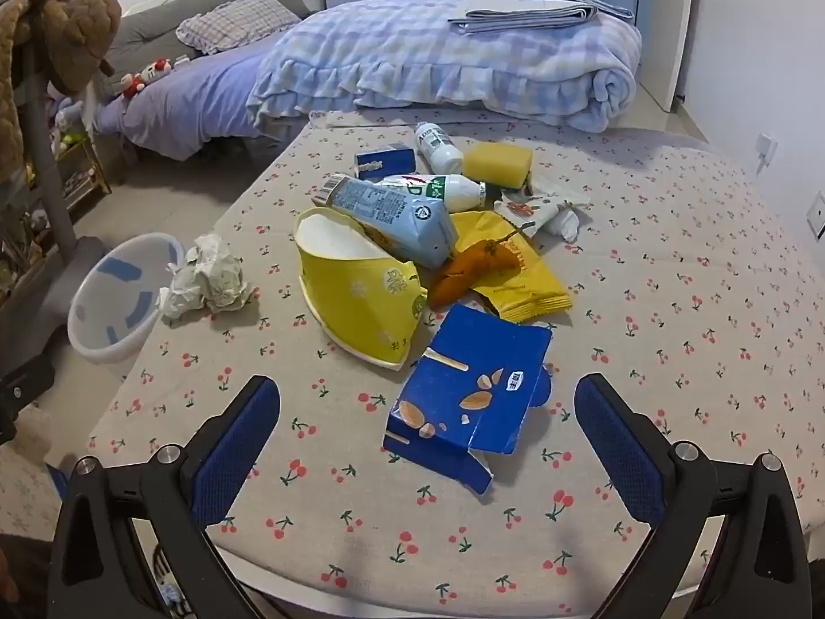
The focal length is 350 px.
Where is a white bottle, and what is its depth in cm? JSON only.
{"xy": [434, 144], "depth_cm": 37.2}
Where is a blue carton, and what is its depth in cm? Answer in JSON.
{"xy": [466, 398], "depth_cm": 18.7}
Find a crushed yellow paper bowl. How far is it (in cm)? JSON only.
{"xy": [368, 299], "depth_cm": 20.0}
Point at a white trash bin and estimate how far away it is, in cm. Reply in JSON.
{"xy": [126, 270], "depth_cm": 34.5}
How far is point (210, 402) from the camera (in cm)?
20.0
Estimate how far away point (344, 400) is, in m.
0.207
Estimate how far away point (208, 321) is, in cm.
24.8
